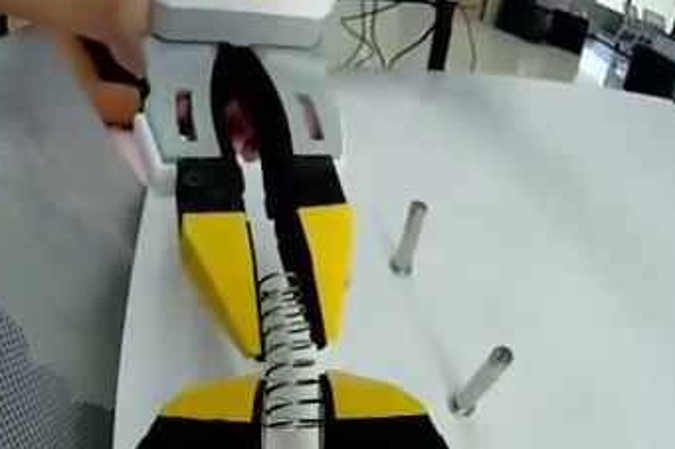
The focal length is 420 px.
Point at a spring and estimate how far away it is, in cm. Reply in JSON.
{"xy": [293, 400], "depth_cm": 11.4}
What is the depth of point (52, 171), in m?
0.253
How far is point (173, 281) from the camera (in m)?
0.276
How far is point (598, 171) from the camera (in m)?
0.424
